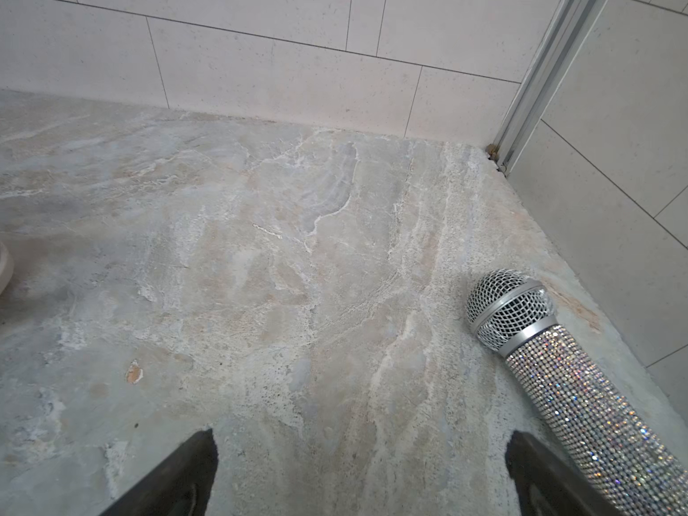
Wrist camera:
Checking: how far is the spot at pixel (414, 265) from my camera right now, in centimetres? Leave out the unit. -> 24.6
The spot at pixel (542, 115) — depth, in centimetres? Leave out the unit. -> 32.2
Does the spot at pixel (172, 44) lie farther from the camera than the spot at pixel (60, 148)? True or false? -> true
What's the spatial distance between the spot at pixel (337, 11) and the spot at pixel (60, 148), in centimetres? Leave out the unit. -> 31.0
How far into the scene is the spot at pixel (583, 335), counting from the camera, in centimetres? Leave out the unit. -> 22.7
Quick one: how much further out is the spot at pixel (337, 11) than the spot at pixel (62, 247), in centimetres? Leave out the unit. -> 13.7
I want to know how far the spot at pixel (62, 247) is from the spot at pixel (542, 115). Use centimetres. Leave out the unit. -> 44.7
